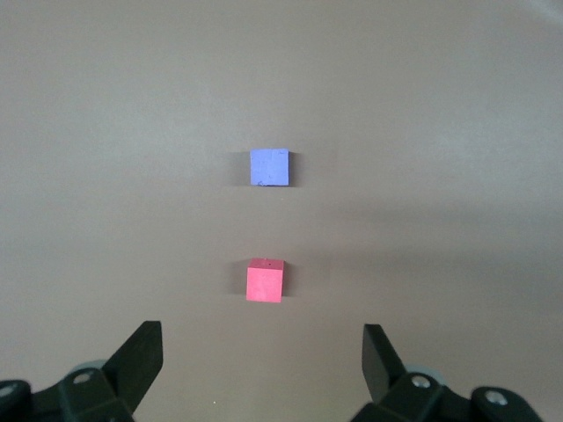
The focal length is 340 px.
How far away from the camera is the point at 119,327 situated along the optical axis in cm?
66.3

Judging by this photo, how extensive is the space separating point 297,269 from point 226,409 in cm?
32.6

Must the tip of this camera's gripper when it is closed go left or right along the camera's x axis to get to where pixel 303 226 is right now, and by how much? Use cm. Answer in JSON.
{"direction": "right", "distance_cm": 4.6}

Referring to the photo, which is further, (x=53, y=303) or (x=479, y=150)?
(x=53, y=303)

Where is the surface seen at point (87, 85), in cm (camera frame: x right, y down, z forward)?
(-35.1, -23.0, 60.3)

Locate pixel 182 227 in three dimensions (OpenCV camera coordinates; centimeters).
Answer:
(-18.9, 2.3, 63.3)

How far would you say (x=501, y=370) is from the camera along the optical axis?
65.3cm

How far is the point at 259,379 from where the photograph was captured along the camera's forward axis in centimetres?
67.0

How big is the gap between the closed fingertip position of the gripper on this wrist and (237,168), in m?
0.480

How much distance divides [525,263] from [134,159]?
744 mm

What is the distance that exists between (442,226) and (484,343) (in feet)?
0.806

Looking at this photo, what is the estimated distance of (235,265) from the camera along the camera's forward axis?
2.098 feet

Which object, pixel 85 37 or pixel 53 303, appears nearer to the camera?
pixel 85 37

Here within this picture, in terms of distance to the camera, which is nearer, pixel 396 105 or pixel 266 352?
pixel 396 105

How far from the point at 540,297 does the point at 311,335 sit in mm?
434

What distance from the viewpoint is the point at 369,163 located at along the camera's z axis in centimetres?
60.8

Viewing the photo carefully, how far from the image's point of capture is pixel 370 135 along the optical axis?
0.602m

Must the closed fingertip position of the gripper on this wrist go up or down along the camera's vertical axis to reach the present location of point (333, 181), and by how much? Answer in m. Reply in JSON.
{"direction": "up", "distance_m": 0.122}

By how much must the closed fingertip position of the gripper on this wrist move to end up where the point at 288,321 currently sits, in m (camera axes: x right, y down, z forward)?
(0.019, 0.142, 0.487)

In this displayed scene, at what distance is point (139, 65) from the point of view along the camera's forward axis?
596 millimetres

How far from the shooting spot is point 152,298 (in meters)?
0.653

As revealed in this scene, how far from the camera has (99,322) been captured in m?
0.662

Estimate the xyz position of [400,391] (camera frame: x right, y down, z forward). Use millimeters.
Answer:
(35, 53, 102)

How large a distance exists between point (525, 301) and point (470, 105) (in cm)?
38.0

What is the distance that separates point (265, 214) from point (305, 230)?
0.080m
